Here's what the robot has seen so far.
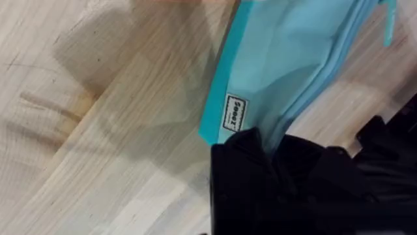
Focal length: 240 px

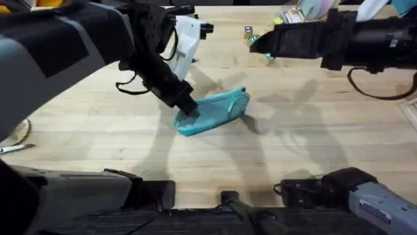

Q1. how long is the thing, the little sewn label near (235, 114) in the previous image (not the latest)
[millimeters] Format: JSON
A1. {"value_mm": 30}

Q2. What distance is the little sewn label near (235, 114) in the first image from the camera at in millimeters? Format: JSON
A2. {"value_mm": 210}

